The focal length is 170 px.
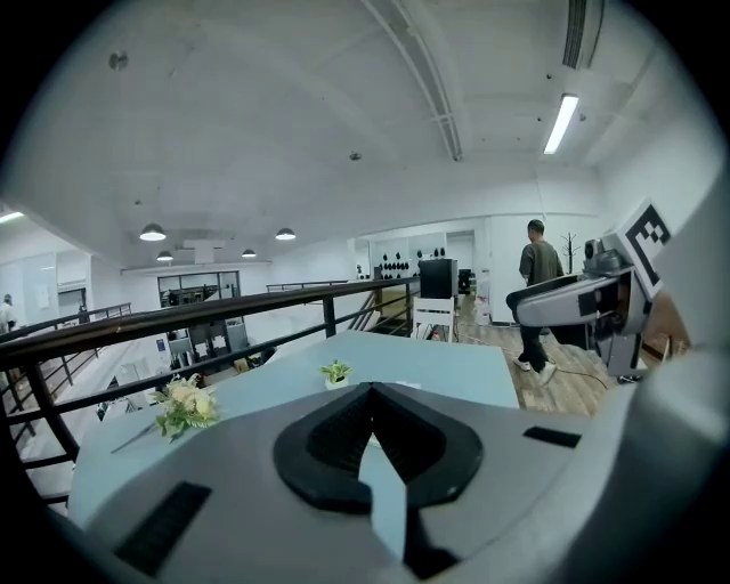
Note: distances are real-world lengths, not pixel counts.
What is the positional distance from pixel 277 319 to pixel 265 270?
183.1cm

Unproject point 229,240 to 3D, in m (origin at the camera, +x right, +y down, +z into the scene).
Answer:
(-4.590, -1.823, 4.652)

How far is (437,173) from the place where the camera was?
115.50 inches

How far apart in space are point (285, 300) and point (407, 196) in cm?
355.0

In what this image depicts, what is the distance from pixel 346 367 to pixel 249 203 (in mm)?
5137

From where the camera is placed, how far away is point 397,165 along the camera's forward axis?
10.404ft

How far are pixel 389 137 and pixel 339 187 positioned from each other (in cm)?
194.4

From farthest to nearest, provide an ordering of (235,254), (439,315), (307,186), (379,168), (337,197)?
(235,254), (337,197), (307,186), (379,168), (439,315)

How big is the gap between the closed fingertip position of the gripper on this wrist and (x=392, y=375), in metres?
0.445

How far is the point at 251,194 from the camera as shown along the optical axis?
3.325 m

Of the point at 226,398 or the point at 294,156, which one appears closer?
the point at 226,398

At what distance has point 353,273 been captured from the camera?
14.737 feet

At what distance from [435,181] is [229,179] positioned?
168.16 inches

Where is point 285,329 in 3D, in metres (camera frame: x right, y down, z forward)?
(-2.734, 1.130, 5.309)

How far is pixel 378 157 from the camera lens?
289.2 cm

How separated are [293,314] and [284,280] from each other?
1.220m

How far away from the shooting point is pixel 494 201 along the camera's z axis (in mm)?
2537

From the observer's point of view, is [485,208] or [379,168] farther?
[379,168]

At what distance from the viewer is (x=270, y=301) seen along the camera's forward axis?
2.280ft

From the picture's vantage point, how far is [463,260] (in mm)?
4702

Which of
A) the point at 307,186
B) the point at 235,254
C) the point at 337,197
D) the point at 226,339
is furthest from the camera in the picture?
the point at 226,339

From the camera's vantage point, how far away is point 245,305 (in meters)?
0.602

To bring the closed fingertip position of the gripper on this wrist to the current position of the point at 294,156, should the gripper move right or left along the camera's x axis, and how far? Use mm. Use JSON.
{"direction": "left", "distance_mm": 1377}

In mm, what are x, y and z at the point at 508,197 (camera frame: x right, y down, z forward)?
(2567, -1791, 2396)

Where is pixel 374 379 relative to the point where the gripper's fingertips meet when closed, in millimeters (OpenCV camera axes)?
(11, 202, 379)

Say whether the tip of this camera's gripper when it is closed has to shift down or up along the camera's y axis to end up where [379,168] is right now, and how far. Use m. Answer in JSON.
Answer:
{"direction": "up", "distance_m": 2.811}

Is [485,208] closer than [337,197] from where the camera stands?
Yes
